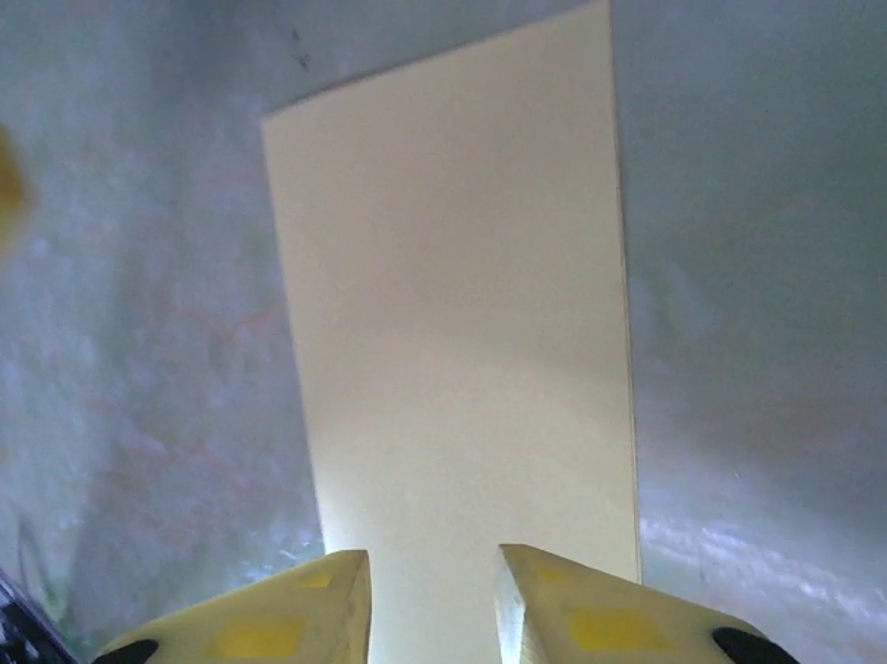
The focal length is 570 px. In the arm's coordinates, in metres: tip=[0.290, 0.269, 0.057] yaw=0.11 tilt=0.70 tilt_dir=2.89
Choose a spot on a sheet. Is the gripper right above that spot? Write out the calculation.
Sheet: at (448, 293)
Spot straight below the gripper: (561, 476)
Error right in the picture ≈ -0.029 m
Error up in the picture ≈ 0.040 m
Picture right, in the arm's axes = (cos(yaw), sin(yaw)) = (cos(0.11), sin(0.11)) = (0.994, 0.110)
Picture up, in the arm's axes = (-sin(yaw), cos(yaw)) = (-0.110, 0.994)
Move = error right * picture right + error up * picture up = -0.029 * (0.994, 0.110) + 0.040 * (-0.110, 0.994) = (-0.033, 0.037) m
Goal = tip + move = (0.290, 0.269) + (-0.033, 0.037) = (0.257, 0.306) m
Length of the move = sqrt((-0.033)^2 + 0.037^2) = 0.050 m
Lined up (within 0.02 m)? 0.050 >= 0.02, so no
